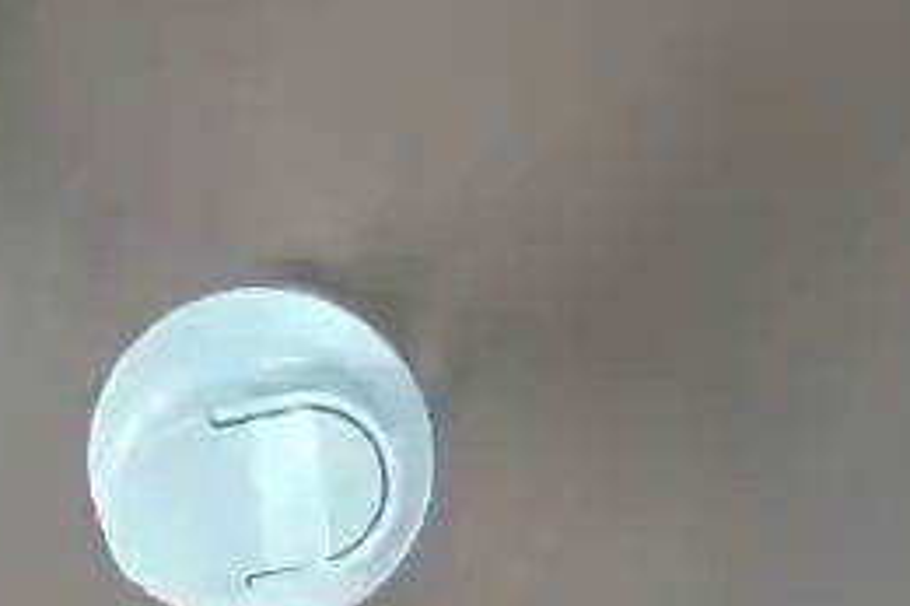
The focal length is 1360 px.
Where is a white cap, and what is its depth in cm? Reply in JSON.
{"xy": [264, 425], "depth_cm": 20.2}
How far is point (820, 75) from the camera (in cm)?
44.8
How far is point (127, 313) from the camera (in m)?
0.457
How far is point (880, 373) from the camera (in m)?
0.456
